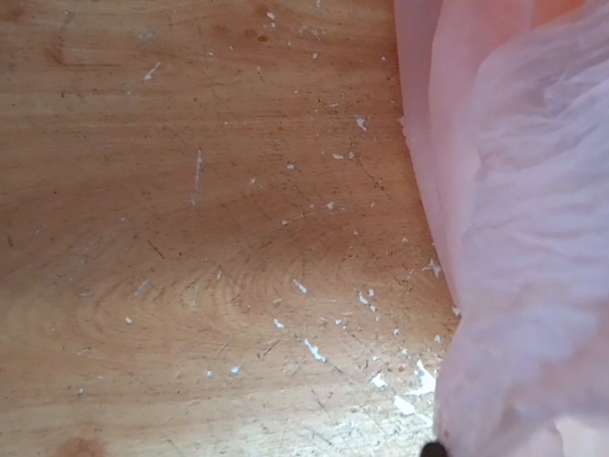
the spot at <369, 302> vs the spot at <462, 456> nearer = The spot at <462, 456>
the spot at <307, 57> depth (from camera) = 0.220 m
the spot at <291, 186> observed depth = 0.220 m
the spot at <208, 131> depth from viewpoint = 0.218 m
